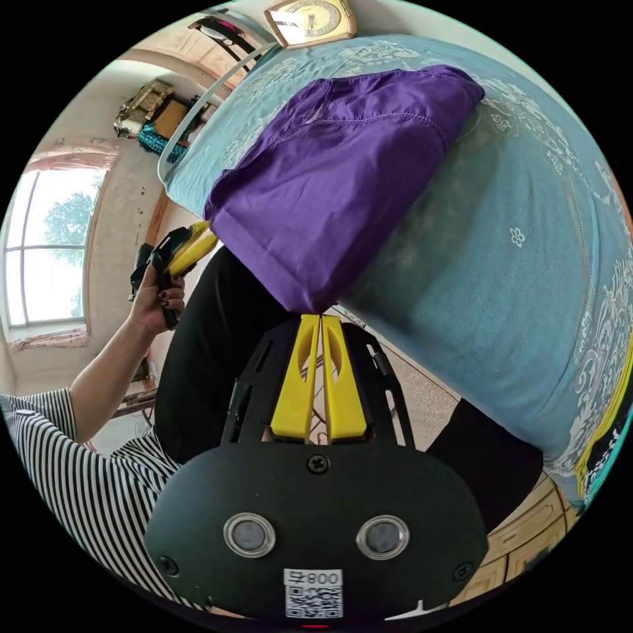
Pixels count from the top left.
Which is the closer of the two, the spot at (210, 302) or the spot at (449, 291)?
Answer:
the spot at (449, 291)
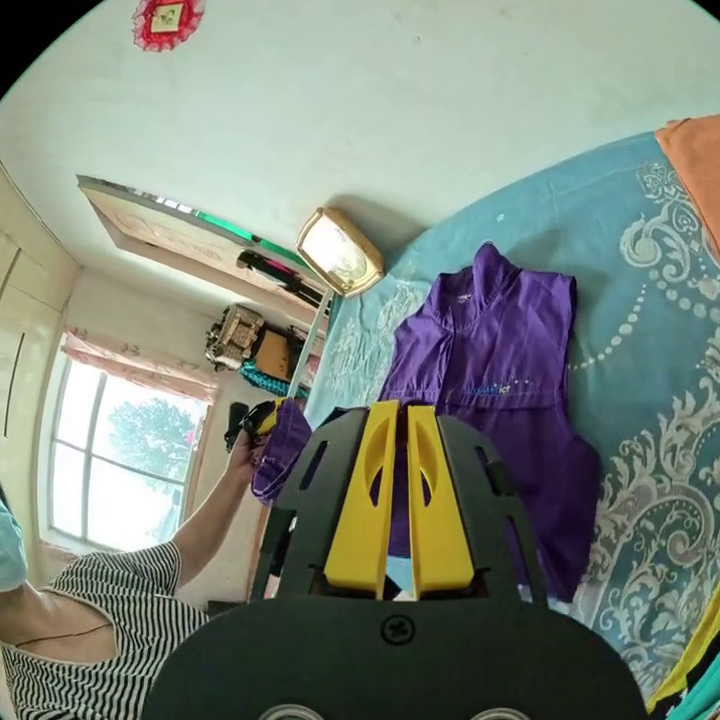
Which is the closer of the two, the spot at (372, 320) or the spot at (174, 479)?
Answer:
the spot at (372, 320)
